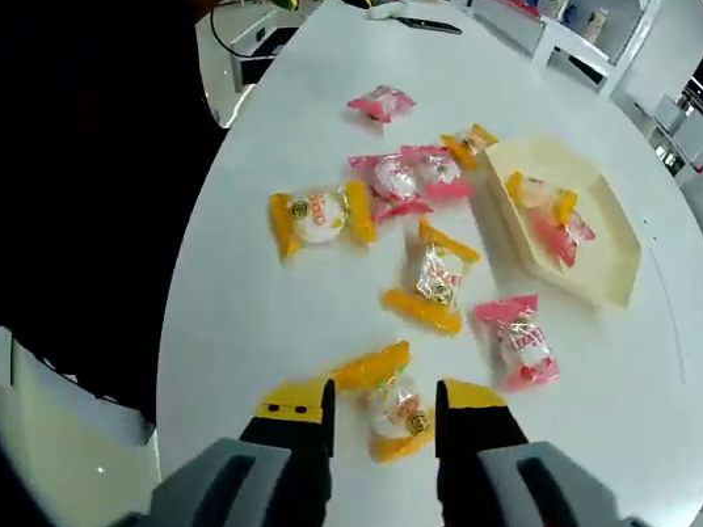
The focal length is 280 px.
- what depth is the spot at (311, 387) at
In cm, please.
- 9.4 centimeters
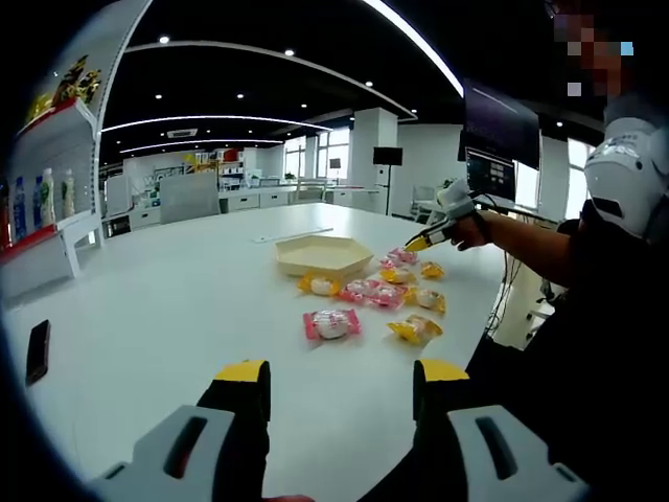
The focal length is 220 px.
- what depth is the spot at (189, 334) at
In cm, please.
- 22.5 centimeters
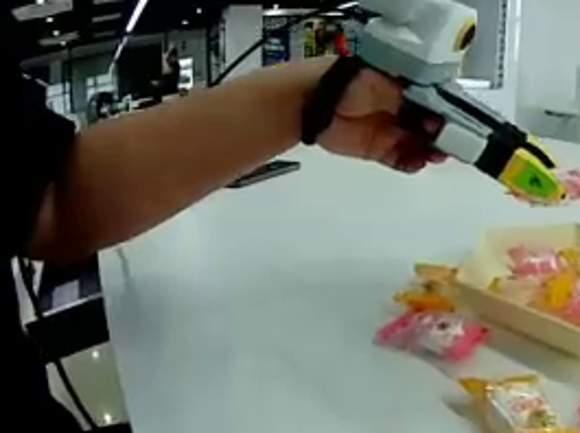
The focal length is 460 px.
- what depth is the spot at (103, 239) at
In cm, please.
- 39.3 centimeters
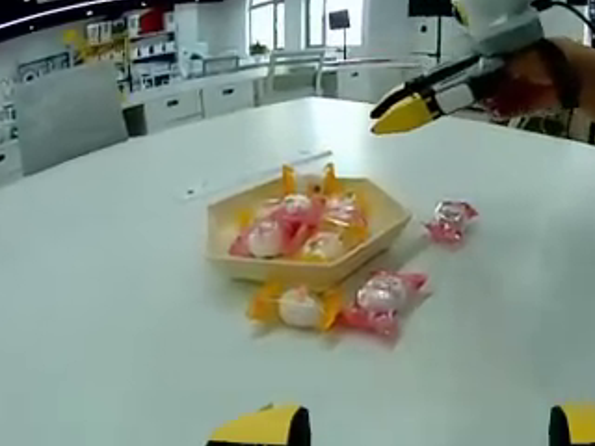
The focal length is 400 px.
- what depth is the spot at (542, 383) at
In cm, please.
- 19.5 centimeters
